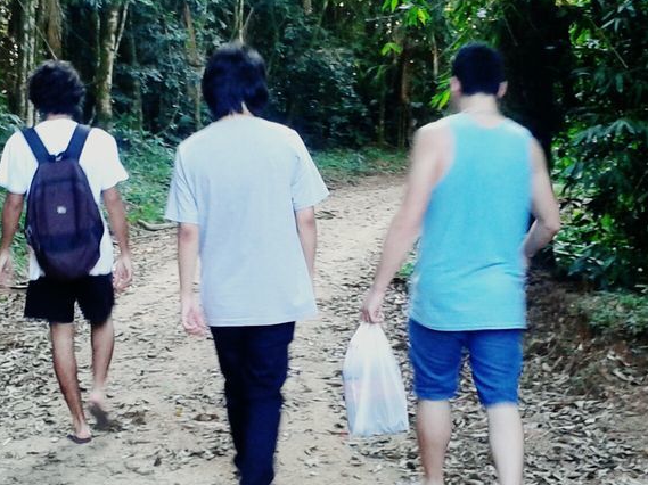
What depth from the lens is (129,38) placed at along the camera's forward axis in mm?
18689

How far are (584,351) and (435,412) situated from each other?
2463 millimetres

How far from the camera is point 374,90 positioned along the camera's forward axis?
954 inches

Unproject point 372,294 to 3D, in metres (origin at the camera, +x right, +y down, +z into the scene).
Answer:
(0.18, 0.19, 3.86)

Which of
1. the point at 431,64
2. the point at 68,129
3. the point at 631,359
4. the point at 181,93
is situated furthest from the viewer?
the point at 431,64

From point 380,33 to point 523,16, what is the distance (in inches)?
654

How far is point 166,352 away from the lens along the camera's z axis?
6.93 meters

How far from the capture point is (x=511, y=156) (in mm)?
3828

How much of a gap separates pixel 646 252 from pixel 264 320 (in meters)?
3.87

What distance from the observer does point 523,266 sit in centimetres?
394

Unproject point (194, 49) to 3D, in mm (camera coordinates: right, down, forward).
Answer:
(-2382, -3489, 19510)

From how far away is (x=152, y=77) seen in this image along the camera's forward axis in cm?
1897

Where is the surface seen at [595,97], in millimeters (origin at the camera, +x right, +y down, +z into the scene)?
(1757, -929, 7078)

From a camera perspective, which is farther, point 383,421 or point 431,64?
point 431,64

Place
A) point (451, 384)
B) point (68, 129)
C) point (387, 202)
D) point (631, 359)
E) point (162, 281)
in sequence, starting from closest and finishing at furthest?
point (451, 384), point (68, 129), point (631, 359), point (162, 281), point (387, 202)

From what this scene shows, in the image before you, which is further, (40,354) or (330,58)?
(330,58)

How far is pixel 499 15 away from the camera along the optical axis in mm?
7143

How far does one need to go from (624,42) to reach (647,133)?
0.65m

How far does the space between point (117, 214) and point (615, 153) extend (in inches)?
133

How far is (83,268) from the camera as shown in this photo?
471cm

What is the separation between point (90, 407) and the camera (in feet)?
17.4

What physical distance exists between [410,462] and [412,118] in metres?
20.5
